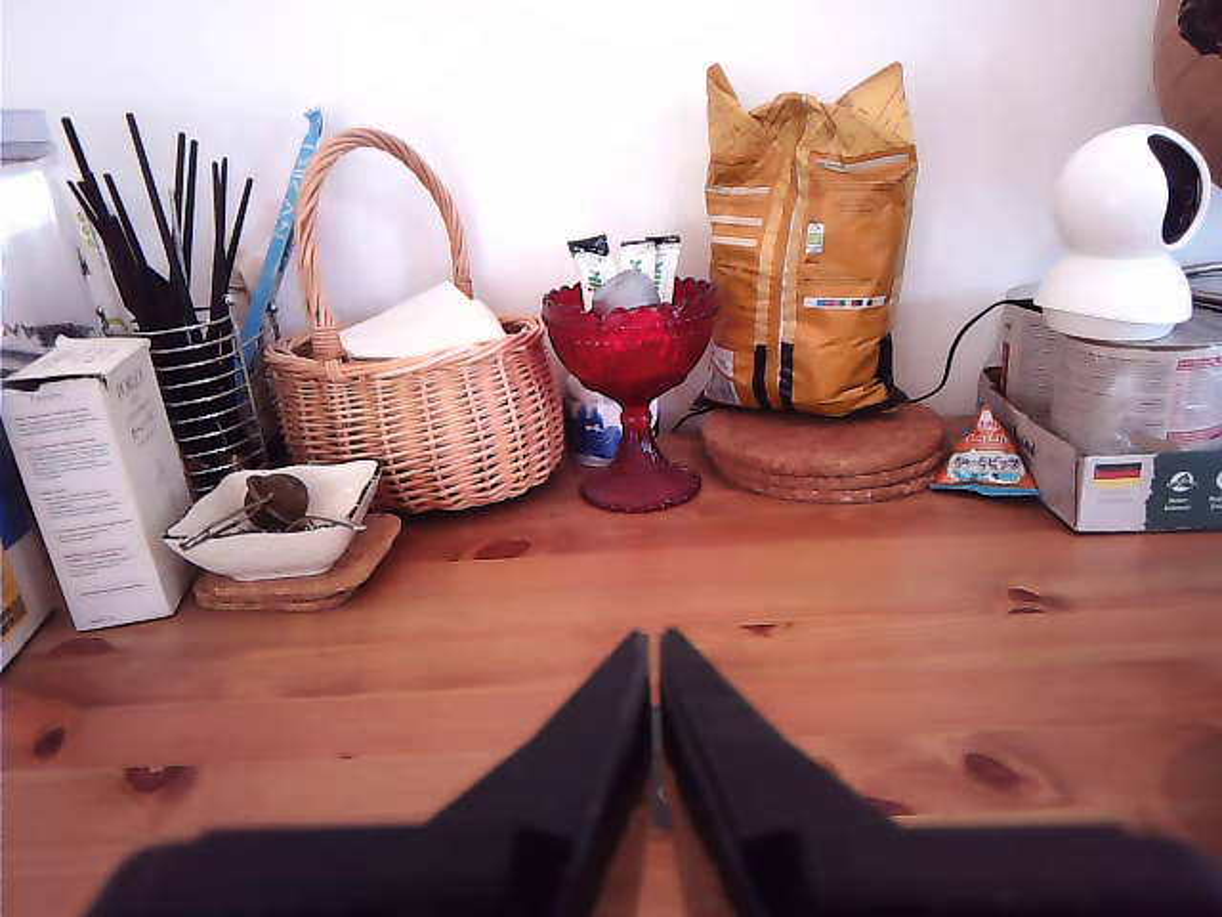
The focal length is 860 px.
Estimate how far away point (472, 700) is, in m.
0.423
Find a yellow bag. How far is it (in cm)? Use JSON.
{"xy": [804, 249], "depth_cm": 61.4}
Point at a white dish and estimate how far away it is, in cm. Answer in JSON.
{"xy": [277, 522], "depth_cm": 51.9}
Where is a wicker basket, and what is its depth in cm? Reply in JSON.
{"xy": [413, 411], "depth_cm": 56.5}
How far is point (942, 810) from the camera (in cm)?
33.7
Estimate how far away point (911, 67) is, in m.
0.649
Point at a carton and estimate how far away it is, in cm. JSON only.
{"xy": [100, 478], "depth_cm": 46.9}
